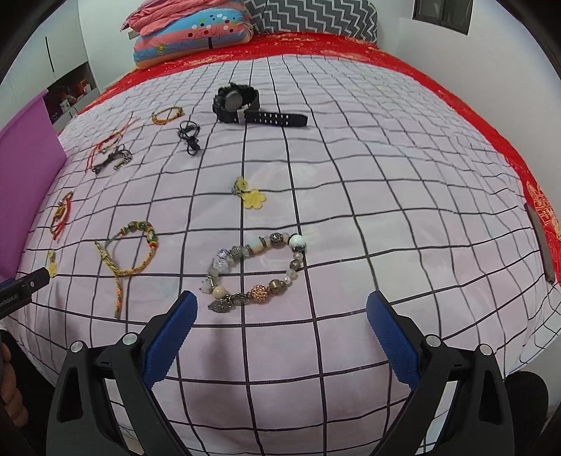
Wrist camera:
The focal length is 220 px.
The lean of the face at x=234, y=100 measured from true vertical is 2 deg.
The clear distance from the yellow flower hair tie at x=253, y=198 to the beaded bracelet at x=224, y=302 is 0.03 metres.
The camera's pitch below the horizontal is 56 deg.
